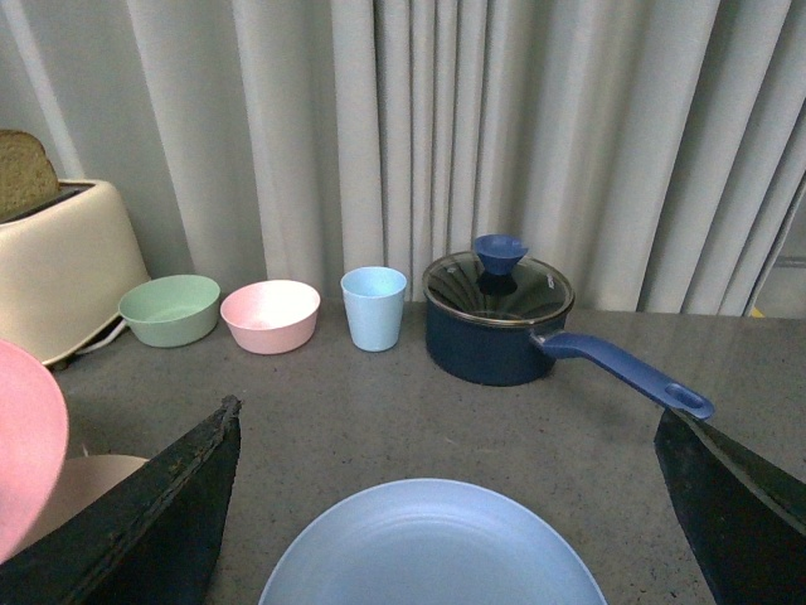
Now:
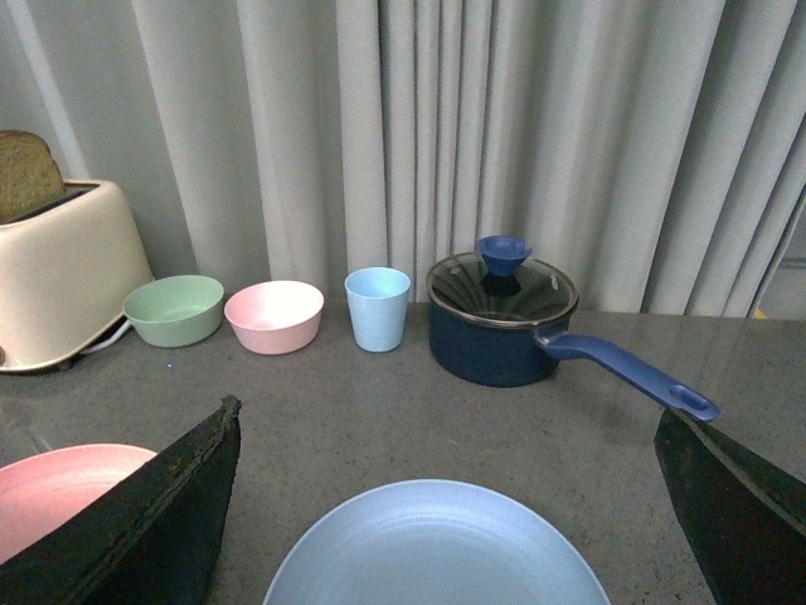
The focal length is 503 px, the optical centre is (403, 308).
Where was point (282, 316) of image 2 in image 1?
[278, 316]
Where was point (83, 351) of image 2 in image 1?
[79, 351]
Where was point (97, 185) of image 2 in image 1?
[93, 185]
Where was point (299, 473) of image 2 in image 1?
[295, 472]
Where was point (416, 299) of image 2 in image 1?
[412, 298]
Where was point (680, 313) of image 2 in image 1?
[676, 311]
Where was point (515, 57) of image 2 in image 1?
[511, 56]
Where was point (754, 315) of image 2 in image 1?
[751, 314]
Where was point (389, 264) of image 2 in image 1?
[386, 263]
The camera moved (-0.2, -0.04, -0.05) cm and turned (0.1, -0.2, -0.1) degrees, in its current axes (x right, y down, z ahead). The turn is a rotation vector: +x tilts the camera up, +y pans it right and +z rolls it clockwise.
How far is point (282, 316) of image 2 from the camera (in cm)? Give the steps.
Match in image 1: (278, 316)
Lens distortion: small
Without the rotation = (278, 316) rotated by (-0.1, 0.2, 0.1) degrees = (280, 317)
Shift in x = 280 - 282 = -2 px, too small to triangulate
Depth ≈ 67.1 cm
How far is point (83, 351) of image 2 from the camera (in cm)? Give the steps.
Match in image 1: (79, 351)
Lens distortion: small
Without the rotation = (79, 351) rotated by (-0.1, 0.2, 0.1) degrees = (81, 351)
Shift in x = 81 - 83 = -2 px, too small to triangulate
Depth ≈ 57.5 cm
